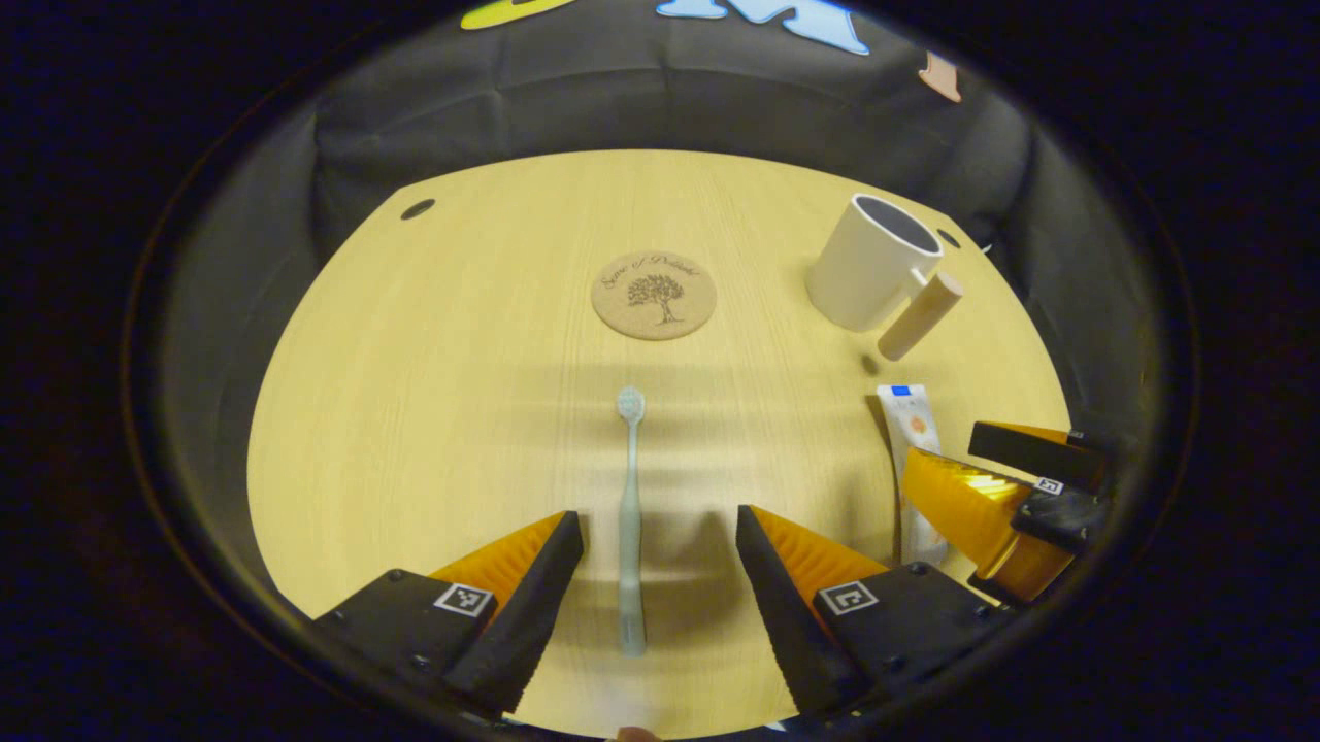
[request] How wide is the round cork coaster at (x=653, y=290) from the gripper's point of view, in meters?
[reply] 0.089 meters
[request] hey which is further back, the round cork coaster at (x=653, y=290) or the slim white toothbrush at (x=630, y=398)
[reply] The round cork coaster
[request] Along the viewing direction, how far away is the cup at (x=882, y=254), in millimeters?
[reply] 163 millimeters
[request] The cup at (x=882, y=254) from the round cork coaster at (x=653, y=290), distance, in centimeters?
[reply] 16.4 centimeters
